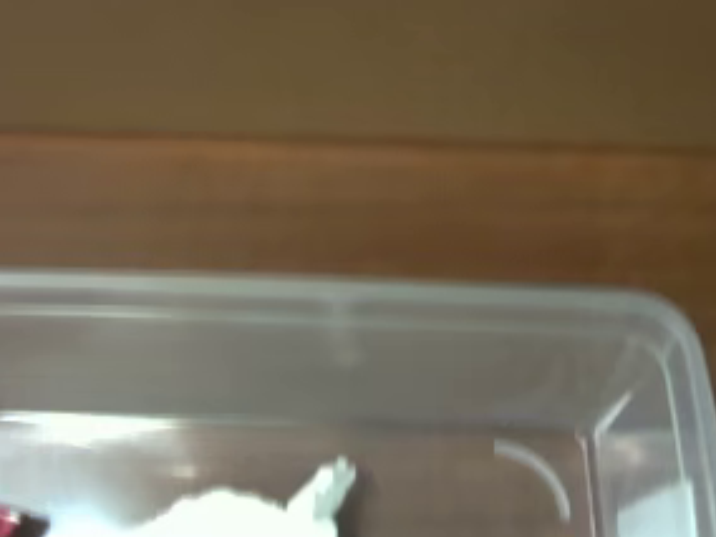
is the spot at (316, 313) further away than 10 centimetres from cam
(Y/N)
Y
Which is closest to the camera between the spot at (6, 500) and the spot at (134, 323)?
spot at (134, 323)
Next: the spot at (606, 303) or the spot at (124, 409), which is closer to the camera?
spot at (606, 303)
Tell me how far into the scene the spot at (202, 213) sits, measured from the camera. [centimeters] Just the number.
37.1
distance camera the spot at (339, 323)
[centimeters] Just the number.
24.4
